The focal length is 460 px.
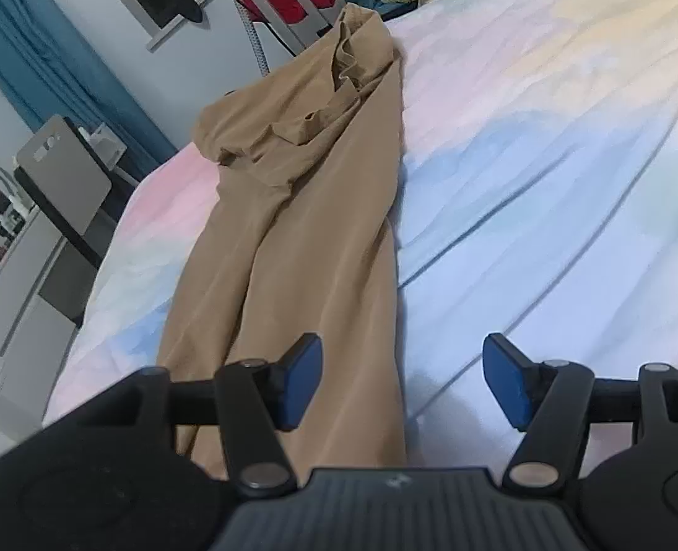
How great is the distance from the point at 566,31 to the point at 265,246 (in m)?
0.329

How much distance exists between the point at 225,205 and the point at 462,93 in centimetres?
26.8

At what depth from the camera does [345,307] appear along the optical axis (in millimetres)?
285

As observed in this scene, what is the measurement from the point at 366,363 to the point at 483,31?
0.366m

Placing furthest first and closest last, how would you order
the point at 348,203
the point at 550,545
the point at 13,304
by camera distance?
the point at 13,304 > the point at 348,203 > the point at 550,545

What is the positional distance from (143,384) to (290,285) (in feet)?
0.773

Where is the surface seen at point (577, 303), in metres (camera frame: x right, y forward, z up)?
(0.117, 0.205, -0.016)

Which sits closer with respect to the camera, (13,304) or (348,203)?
(348,203)

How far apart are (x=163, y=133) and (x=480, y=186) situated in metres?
1.971

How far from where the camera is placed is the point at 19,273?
118.0 cm

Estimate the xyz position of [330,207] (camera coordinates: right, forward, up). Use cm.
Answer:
(-0.7, 35.3, 5.3)

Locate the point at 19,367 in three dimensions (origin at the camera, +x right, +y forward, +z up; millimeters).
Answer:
(-927, 1069, -281)

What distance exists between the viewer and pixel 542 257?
9.19 inches

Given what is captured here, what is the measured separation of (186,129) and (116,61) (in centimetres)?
46.3

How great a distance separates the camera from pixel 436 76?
1.335ft

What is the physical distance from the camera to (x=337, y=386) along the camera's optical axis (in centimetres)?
25.8

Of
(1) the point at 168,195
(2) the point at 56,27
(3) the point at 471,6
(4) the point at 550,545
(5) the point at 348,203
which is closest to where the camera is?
(4) the point at 550,545

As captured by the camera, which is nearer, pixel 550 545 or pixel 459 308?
pixel 550 545

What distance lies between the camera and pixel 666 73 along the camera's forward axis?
0.237 metres

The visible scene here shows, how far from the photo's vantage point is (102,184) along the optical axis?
4.929 ft

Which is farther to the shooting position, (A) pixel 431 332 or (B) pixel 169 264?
(B) pixel 169 264

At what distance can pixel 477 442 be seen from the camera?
0.198 metres

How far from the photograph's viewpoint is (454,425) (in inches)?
8.32
